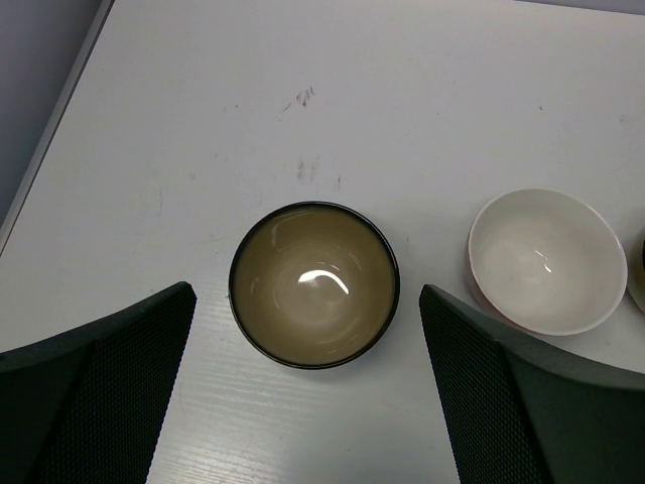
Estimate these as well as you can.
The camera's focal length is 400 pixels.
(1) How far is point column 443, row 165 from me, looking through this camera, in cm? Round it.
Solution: 39 centimetres
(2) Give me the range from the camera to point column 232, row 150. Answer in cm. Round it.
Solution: 40 centimetres
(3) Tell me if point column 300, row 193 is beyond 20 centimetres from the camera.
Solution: yes
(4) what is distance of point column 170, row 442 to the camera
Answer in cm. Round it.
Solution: 31 centimetres
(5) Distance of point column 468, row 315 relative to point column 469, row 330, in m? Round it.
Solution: 0.01 metres
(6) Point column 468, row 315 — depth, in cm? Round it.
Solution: 11 centimetres
